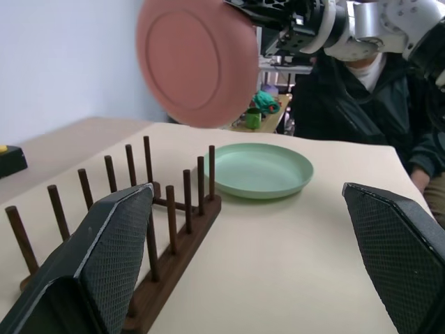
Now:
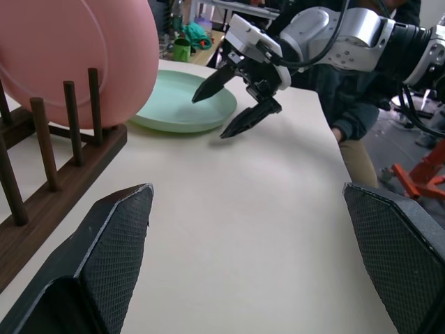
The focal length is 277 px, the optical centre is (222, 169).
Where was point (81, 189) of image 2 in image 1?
[192, 252]
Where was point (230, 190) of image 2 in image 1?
[317, 251]
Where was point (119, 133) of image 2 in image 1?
[216, 203]
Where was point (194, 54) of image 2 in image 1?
[264, 119]
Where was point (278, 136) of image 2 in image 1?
hidden
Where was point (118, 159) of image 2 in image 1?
[216, 225]
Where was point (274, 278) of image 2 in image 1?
out of view
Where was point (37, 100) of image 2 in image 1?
[170, 187]
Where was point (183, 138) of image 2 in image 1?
[268, 203]
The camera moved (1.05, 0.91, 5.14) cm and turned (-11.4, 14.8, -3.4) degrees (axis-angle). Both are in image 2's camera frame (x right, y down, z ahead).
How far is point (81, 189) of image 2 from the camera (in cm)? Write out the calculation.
Match in image 1: (192, 252)
Lens distortion: small
Corrected for the turn = (192, 252) rotated by (11.4, -14.8, 3.4) degrees = (115, 194)
Disparity in x = 115 − 81 = 34 px
Pixels from centre = 115 − 222 = -107 px
Depth = (focal length × move right − pixels from centre × move ahead) / disparity = (277 × 1.05 − (-107) × 5.14) / 34 = (290.85 − (-549.98)) / 34 = 840.83 / 34 = 24.7 cm
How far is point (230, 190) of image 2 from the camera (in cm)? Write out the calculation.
Match in image 1: (317, 251)
Lens distortion: small
Corrected for the turn = (317, 251) rotated by (11.4, -14.8, 3.4) degrees = (237, 194)
Disparity in x = 237 − 230 = 7 px, too small to triangulate
Depth ≈ 29.3 cm
